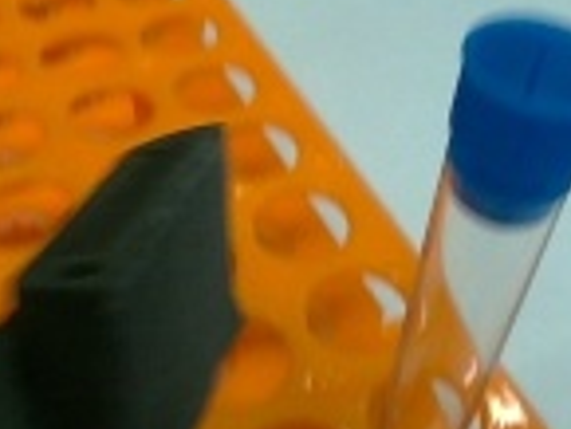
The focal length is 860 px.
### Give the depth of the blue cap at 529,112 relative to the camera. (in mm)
Approx. 78 mm.

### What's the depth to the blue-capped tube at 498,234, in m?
Approx. 0.094 m.

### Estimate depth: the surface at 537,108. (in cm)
Approx. 7.9 cm.

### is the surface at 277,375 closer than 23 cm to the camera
Yes.

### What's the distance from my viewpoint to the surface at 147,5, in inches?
Approx. 8.5 in.

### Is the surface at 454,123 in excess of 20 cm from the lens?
No.

